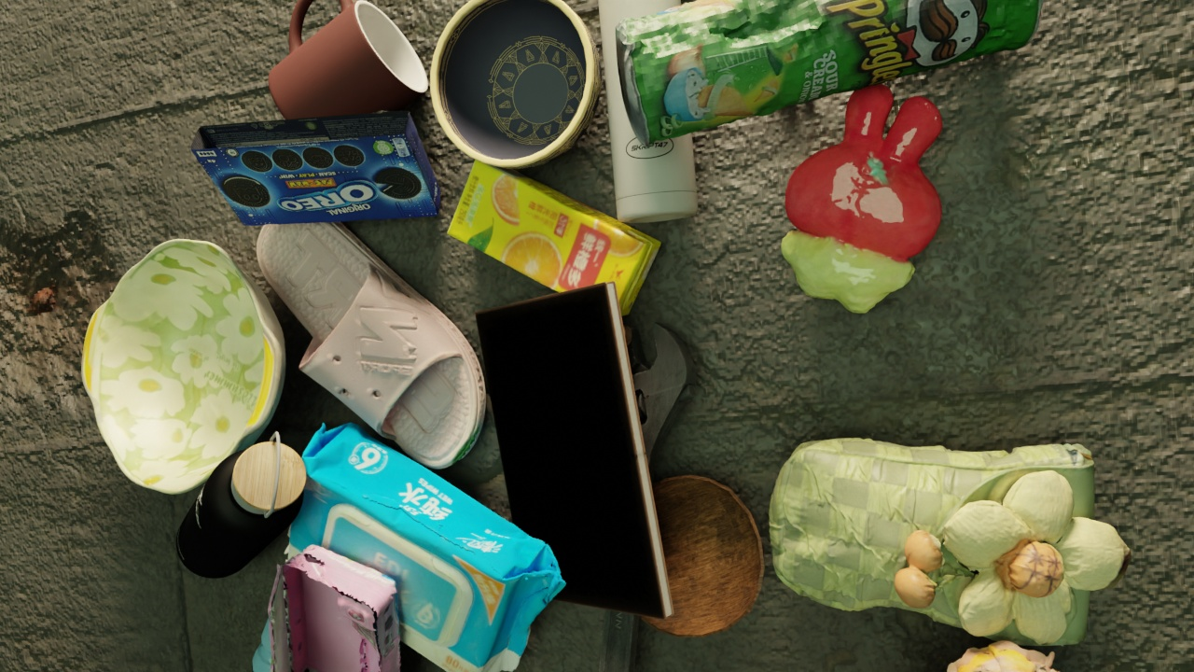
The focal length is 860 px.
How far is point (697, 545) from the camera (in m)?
0.553
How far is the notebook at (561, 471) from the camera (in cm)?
57.3
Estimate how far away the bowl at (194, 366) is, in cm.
66.0
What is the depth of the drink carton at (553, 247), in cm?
58.2
